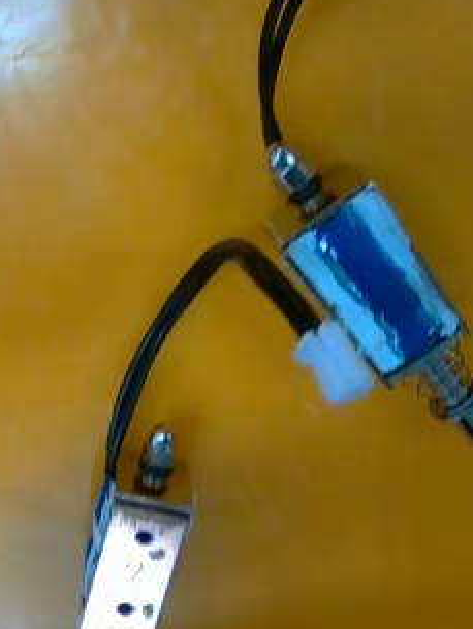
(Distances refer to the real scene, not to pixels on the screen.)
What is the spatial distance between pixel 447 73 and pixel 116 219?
0.054 m

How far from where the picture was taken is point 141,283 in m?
0.131

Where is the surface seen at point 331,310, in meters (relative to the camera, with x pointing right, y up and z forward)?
(0.014, 0.000, 0.120)

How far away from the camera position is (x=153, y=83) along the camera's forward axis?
0.400 feet

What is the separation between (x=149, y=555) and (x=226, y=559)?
0.023 meters

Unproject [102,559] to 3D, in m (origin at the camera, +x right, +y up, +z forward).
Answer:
(-0.022, -0.040, 0.130)

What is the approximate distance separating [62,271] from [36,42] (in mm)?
35

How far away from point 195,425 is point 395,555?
4.6 centimetres

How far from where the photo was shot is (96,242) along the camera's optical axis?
0.422 ft

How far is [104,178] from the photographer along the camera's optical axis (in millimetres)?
126

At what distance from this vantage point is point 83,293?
13.1cm

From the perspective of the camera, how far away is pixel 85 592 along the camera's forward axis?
0.137 m

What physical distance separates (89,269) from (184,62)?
0.035 meters

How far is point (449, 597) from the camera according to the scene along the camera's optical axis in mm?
155

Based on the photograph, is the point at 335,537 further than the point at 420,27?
Yes

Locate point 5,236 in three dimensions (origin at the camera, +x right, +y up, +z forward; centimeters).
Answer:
(-3.7, 1.2, 12.7)

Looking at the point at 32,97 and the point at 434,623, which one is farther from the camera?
the point at 434,623

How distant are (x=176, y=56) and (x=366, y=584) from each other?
0.100 meters

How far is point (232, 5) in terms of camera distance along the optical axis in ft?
0.391

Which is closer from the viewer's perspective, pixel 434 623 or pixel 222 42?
pixel 222 42

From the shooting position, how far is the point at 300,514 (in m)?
0.147
